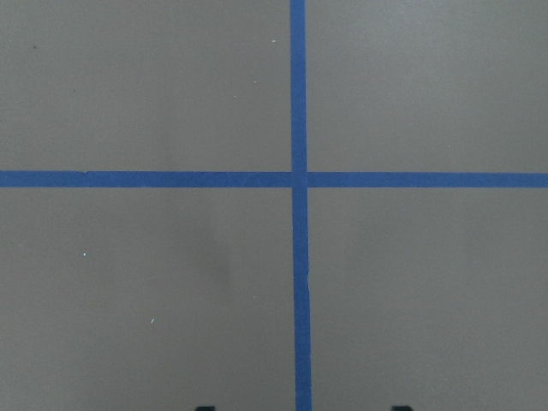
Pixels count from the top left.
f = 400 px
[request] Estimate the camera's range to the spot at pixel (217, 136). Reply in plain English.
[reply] Estimated at 24.9 centimeters.
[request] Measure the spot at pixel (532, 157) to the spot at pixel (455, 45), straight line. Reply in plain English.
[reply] About 9.2 centimeters apart.
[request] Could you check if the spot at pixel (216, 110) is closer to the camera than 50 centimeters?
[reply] yes
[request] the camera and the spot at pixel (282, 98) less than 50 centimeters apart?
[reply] yes
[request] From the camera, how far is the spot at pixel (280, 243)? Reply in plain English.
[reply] 24.9 centimeters.
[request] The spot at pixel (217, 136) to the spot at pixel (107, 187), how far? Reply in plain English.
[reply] 7.4 centimeters or so.
